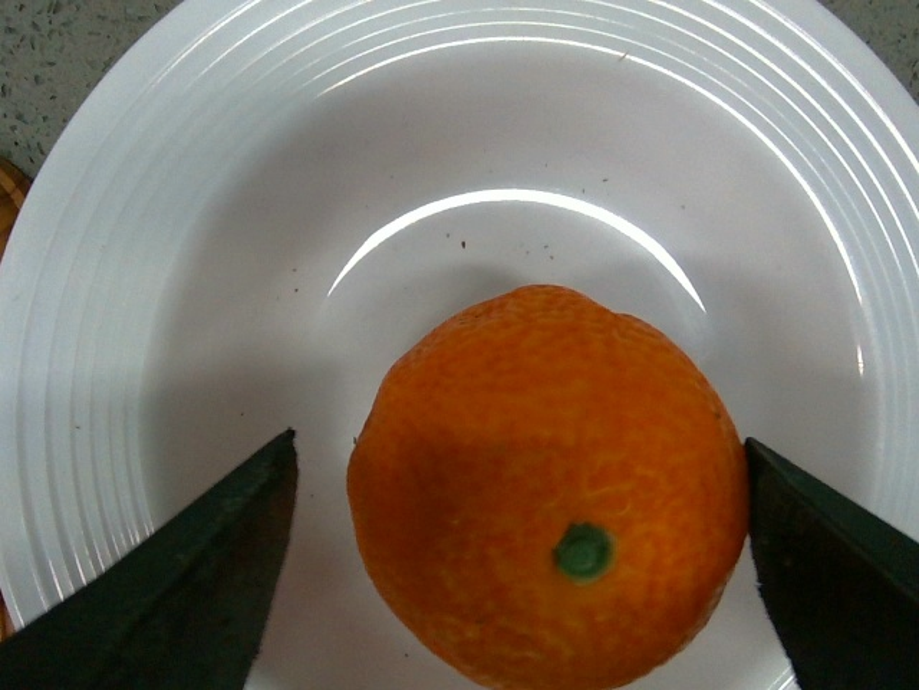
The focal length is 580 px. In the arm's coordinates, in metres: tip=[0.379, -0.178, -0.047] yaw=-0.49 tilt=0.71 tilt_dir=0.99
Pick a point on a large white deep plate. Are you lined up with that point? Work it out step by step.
Large white deep plate: at (131, 318)
Spot straight below the gripper: (516, 457)
Gap right in the image ≈ -0.075 m
Gap up in the image ≈ 0.026 m
Image right, in the arm's axes = (cos(yaw), sin(yaw)) = (cos(-0.49), sin(-0.49)) = (0.882, -0.471)
Image up, in the arm's axes = (-sin(yaw), cos(yaw)) = (0.471, 0.882)
Move = gap right × image right + gap up × image up = -0.075 × (0.882, -0.471) + 0.026 × (0.471, 0.882) = (-0.054, 0.058) m
New position = tip + move = (0.379, -0.178) + (-0.054, 0.058) = (0.325, -0.120) m
Length of the move = √((-0.054)² + 0.058²) = 0.079 m
Lined up (within 0.02 m)? 0.079 ≥ 0.02, so no
